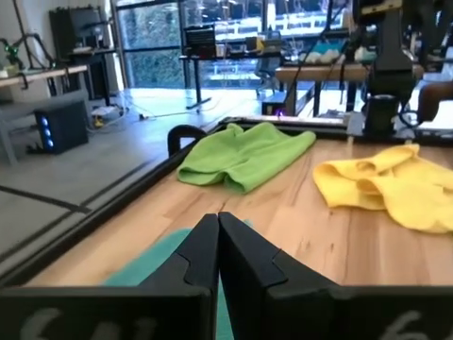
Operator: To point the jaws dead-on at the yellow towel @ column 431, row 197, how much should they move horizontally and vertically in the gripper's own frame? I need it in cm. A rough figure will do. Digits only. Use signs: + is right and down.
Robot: 32, 12
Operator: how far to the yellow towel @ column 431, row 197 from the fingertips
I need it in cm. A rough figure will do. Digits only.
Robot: 45
